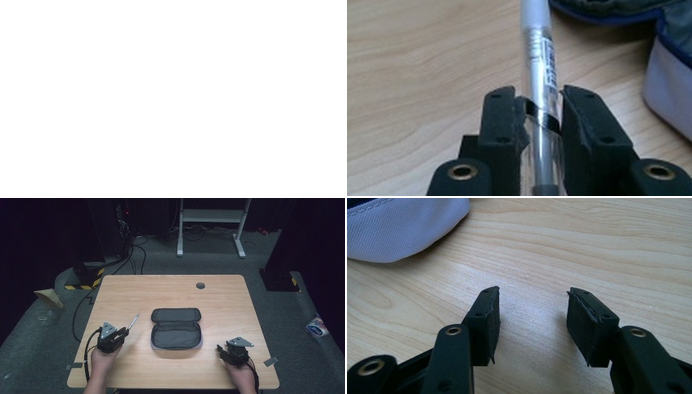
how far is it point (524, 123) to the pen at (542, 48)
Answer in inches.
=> 1.3 inches
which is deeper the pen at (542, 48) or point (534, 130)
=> the pen at (542, 48)
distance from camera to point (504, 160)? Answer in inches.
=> 3.1 inches
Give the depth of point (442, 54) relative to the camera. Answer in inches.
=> 9.1 inches
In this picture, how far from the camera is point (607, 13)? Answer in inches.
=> 8.4 inches
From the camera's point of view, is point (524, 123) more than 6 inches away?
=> nope
